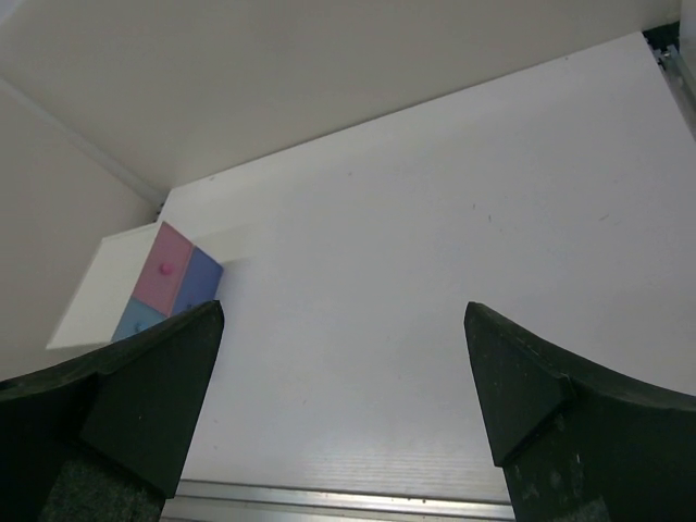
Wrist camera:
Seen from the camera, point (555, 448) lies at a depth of 8.2 centimeters.
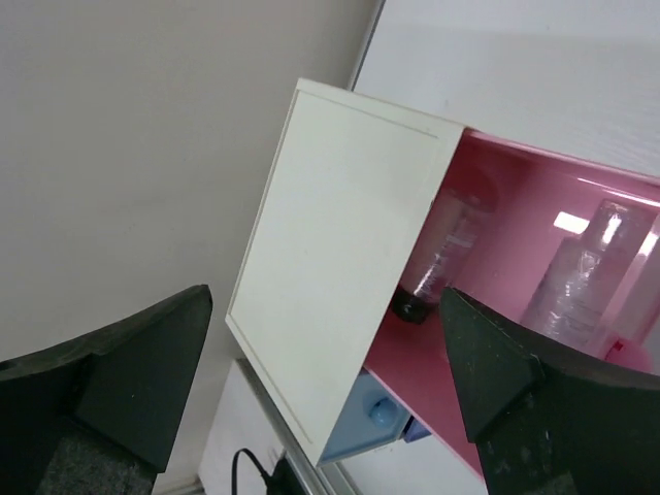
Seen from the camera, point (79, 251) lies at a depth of 49.3 centimeters.
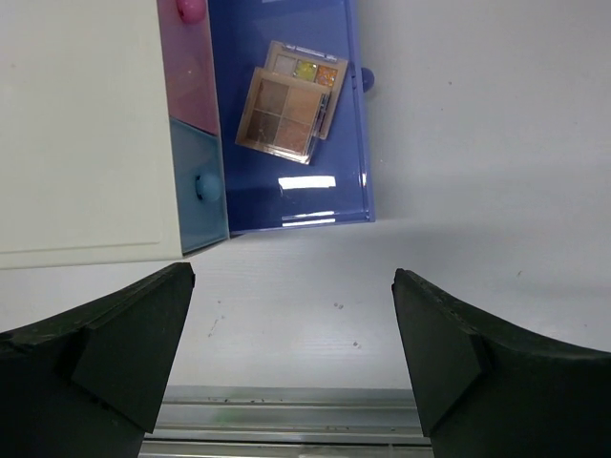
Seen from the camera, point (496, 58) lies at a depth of 31.8 centimeters.
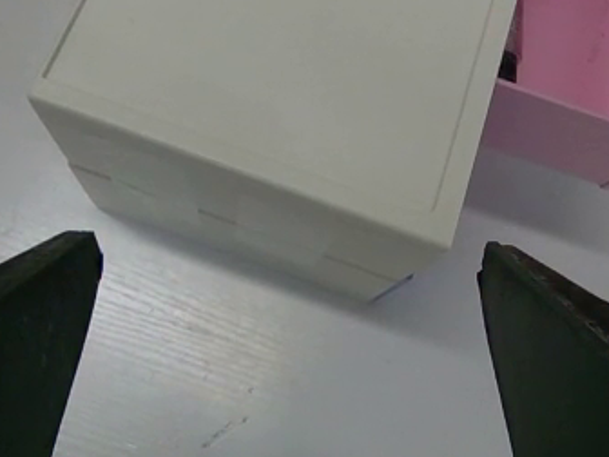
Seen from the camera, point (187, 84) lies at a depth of 26.9 centimeters.
